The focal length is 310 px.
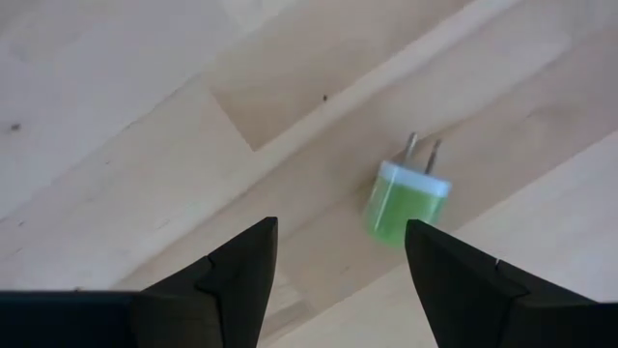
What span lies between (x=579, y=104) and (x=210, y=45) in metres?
0.187

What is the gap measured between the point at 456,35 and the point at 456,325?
0.441 ft

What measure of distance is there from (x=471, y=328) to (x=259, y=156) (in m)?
0.119

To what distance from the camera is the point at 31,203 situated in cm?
16.3

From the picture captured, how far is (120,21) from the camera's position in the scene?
0.490 feet

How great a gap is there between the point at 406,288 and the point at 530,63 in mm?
132

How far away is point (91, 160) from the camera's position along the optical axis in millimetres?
160

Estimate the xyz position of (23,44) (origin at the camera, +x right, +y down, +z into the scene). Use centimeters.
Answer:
(-14.0, -6.4, 15.1)

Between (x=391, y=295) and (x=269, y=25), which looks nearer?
(x=269, y=25)

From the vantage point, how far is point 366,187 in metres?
0.163

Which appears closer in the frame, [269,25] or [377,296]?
[269,25]

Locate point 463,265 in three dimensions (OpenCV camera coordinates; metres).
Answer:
(0.035, 0.020, 0.071)

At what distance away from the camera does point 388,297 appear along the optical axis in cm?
17.2

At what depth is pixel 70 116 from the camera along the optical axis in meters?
0.156

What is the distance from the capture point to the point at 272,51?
0.499 ft

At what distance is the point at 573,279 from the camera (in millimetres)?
171
